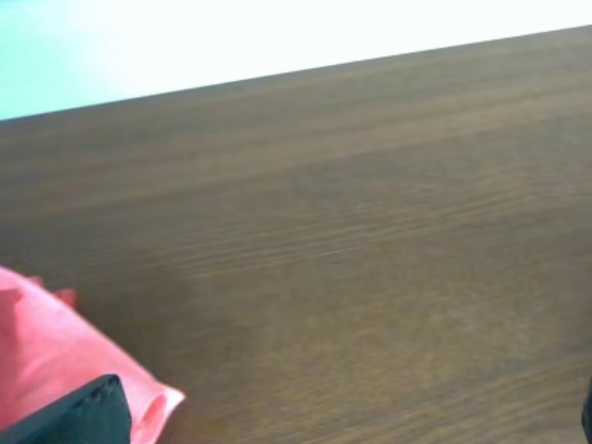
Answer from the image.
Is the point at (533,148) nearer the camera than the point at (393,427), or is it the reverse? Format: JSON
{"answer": "point at (393,427)"}

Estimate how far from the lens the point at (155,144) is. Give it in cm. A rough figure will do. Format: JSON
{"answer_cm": 49}

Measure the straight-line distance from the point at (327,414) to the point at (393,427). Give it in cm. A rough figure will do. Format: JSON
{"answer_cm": 4}

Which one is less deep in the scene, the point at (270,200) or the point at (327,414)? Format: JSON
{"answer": "point at (327,414)"}

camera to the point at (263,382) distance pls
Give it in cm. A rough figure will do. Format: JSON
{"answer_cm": 33}

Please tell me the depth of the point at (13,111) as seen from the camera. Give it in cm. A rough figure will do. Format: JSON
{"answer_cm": 54}

